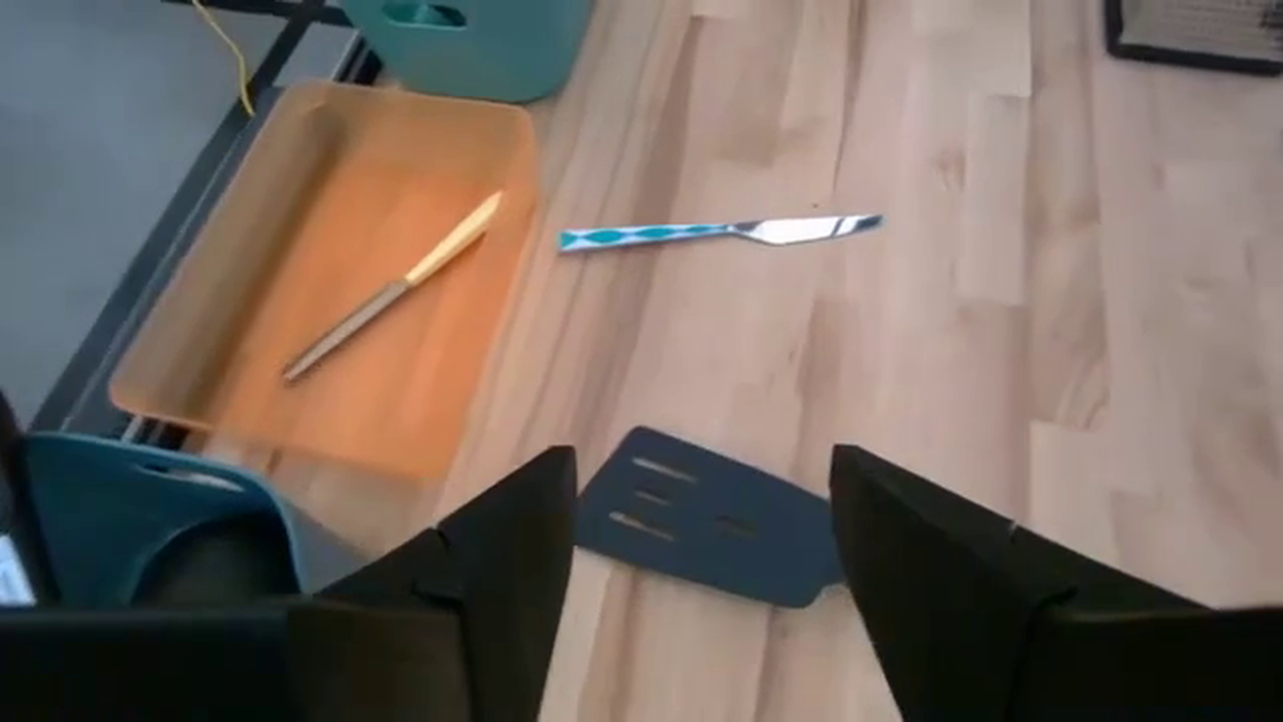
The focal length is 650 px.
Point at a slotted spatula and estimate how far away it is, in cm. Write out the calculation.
Pixel: (706, 516)
Endpoints: (697, 583), (734, 460)
Size in pixels = √((734 − 697)² + (583 − 460)²) = 128 px
True size ≈ 7.3 cm
Distance = focal length × true size ÷ size in pixels = 650 × 7.3 ÷ 128 = 37.1 cm
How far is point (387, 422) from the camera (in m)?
0.418
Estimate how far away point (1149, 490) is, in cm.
37.5
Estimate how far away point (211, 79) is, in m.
1.757
